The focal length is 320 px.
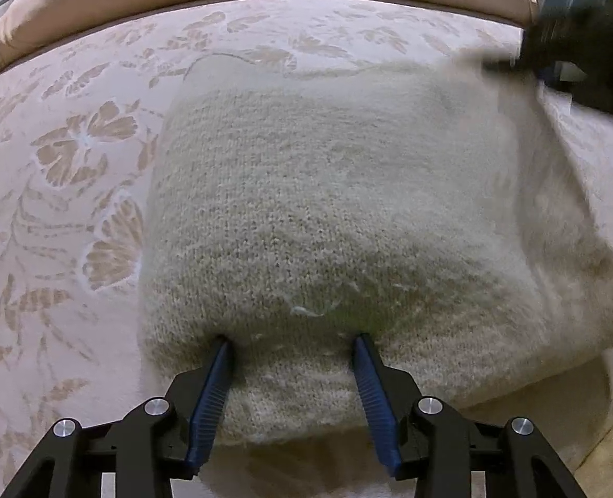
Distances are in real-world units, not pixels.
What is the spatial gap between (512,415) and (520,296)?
0.07m

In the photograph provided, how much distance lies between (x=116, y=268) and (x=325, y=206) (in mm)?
131

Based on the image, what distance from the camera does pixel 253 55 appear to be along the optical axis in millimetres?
306

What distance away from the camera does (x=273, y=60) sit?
0.30 metres

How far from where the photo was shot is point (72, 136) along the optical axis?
237mm

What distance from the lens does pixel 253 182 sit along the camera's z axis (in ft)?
0.36

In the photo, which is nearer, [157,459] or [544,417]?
[157,459]

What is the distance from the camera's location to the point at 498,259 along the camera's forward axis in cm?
11.5

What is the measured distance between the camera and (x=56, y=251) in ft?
0.55

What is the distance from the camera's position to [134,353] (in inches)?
5.25

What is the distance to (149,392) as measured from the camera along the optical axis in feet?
0.41

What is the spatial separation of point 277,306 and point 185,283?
31mm

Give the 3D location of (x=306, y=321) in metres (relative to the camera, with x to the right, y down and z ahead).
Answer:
(0.000, 0.023, 0.101)

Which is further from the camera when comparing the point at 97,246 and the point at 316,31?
the point at 316,31

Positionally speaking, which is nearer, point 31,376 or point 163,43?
point 31,376

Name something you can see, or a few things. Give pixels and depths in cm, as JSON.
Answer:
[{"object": "floral bedspread", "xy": [30, 228], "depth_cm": 17.7}]

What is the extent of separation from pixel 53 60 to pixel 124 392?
0.62 meters

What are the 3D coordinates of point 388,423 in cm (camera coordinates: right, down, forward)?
(2.1, 4.3, 6.9)
